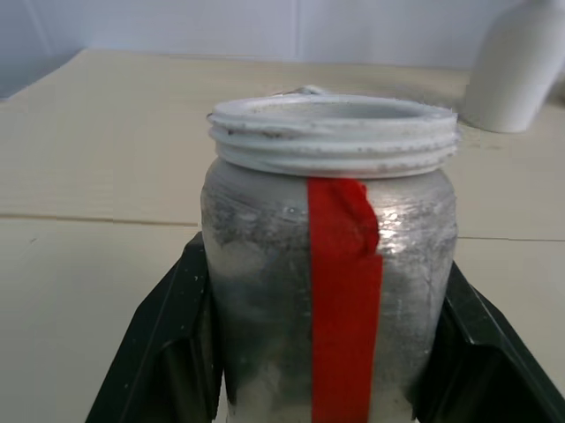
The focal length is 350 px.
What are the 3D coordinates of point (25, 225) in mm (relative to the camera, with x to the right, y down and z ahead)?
(-175, 9, 236)

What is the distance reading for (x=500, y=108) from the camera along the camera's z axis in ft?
1.21

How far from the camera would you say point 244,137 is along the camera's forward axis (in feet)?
0.19

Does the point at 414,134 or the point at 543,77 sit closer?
the point at 414,134

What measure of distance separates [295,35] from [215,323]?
558 mm

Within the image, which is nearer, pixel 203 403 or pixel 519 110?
pixel 203 403

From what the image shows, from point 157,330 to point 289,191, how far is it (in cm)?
3.2

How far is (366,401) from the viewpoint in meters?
0.06

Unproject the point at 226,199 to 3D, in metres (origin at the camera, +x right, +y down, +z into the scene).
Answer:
(-0.009, -0.002, 0.059)

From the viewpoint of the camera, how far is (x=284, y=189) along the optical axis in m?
0.06

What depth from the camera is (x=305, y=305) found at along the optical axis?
2.19 inches

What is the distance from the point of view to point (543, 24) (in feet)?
1.08

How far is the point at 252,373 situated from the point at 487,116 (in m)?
0.41

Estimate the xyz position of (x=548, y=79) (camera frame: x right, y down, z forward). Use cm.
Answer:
(26.6, -13.2, 34.4)

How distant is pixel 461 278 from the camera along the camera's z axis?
0.07m

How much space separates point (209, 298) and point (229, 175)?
23mm

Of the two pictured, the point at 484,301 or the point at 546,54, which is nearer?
the point at 484,301

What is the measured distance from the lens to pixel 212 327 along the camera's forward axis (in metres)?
0.07

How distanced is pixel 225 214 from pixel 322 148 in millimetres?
19

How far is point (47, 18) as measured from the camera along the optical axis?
1.839ft
